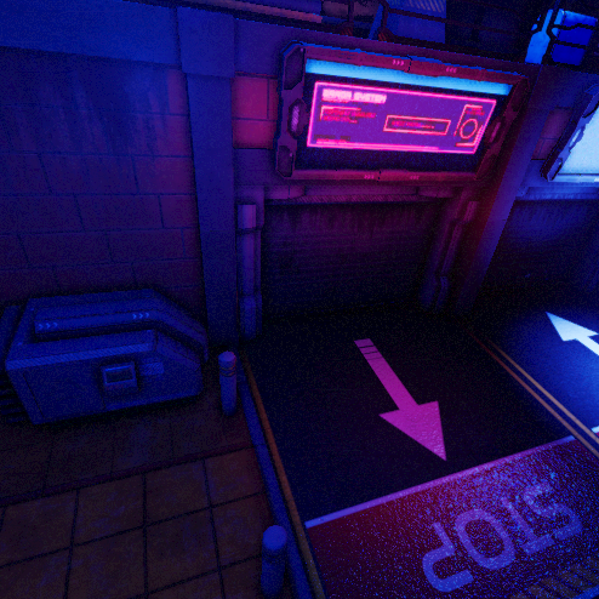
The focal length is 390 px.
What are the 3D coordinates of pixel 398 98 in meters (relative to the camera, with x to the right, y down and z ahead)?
(1.38, -2.72, 5.42)

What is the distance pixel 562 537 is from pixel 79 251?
24.7 feet

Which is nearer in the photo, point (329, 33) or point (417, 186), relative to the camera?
point (329, 33)

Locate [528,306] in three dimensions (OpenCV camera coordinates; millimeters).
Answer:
(5807, 184, 9372)

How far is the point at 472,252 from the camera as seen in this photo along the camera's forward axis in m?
7.80

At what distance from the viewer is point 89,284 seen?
6062 millimetres

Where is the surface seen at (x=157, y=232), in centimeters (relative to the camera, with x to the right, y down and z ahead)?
(-204, -95, 595)

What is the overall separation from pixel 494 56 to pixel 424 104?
1538mm

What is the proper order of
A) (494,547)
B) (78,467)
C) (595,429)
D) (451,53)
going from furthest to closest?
(595,429) → (451,53) → (78,467) → (494,547)

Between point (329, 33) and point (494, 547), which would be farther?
point (329, 33)

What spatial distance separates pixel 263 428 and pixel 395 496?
6.93 ft

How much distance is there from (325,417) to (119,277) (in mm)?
3804

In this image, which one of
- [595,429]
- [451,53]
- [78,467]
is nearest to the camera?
[78,467]

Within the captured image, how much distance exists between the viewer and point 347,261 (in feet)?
26.2

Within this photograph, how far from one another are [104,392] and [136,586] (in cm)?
215

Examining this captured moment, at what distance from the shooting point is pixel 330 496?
487 centimetres

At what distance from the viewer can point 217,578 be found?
386 centimetres

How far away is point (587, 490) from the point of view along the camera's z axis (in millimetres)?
5070

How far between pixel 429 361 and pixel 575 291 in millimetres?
6107

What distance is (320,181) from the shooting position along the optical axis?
6192mm

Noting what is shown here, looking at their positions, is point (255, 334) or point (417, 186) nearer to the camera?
point (417, 186)

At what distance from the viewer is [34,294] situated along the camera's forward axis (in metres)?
5.91

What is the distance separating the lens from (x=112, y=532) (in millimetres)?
4227
